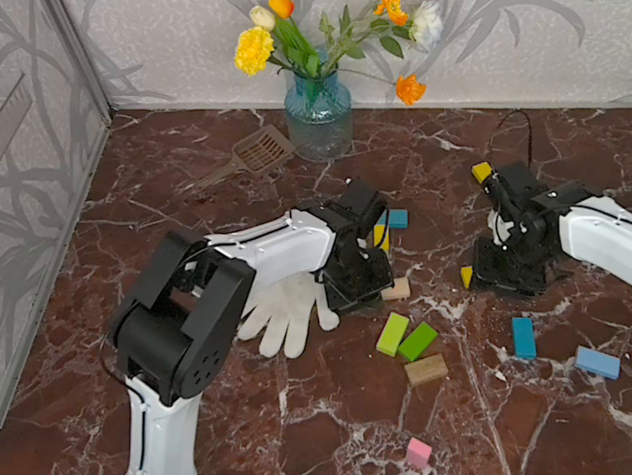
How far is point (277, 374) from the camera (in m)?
0.890
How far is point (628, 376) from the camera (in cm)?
88.3
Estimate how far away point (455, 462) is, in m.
0.813
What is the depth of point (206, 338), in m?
0.512
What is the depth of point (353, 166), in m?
1.146
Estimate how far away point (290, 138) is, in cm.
114.9
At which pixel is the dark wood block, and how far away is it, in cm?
(431, 368), 88.2 cm
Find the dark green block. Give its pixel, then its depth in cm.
(416, 344), 90.7 cm
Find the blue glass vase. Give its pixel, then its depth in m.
(321, 132), 1.065 m
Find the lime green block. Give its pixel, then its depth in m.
(395, 326), 0.925 m
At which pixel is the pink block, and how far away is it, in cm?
(418, 452), 76.8 cm
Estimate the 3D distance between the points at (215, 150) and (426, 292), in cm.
49.4
